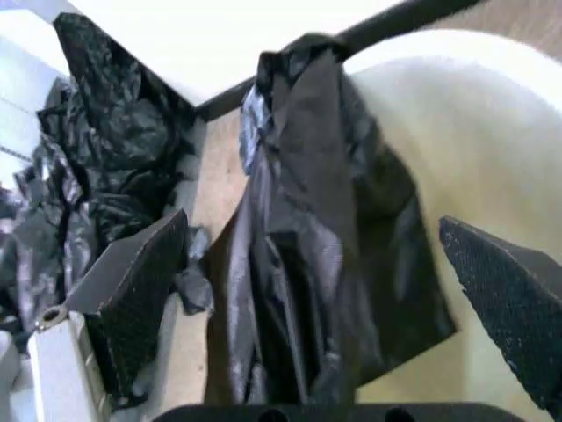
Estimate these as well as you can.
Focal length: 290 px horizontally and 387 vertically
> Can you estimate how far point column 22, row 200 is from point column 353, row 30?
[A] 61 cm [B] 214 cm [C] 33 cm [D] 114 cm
[D]
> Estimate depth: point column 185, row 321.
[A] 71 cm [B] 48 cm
[A]
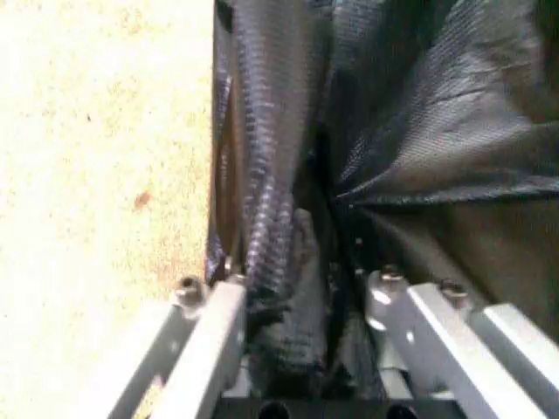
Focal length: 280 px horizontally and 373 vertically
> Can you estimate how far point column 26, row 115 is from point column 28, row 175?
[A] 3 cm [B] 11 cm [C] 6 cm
[C]
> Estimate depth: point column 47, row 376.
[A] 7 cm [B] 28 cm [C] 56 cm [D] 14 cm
[B]
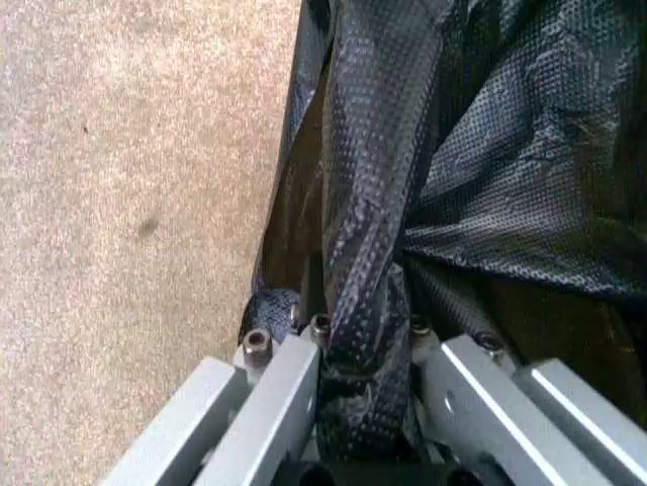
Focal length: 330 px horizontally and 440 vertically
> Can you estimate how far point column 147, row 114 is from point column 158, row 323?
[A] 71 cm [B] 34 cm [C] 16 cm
[C]
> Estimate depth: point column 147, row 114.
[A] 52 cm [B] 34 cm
[B]
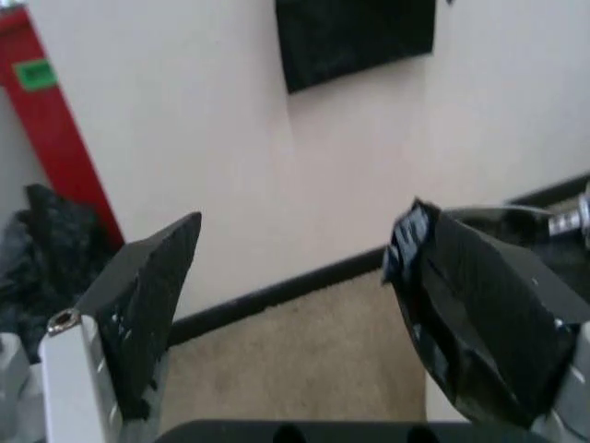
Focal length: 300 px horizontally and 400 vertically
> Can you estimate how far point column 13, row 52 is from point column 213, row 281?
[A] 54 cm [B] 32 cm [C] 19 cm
[A]
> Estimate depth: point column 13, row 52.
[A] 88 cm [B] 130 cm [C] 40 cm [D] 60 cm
[D]
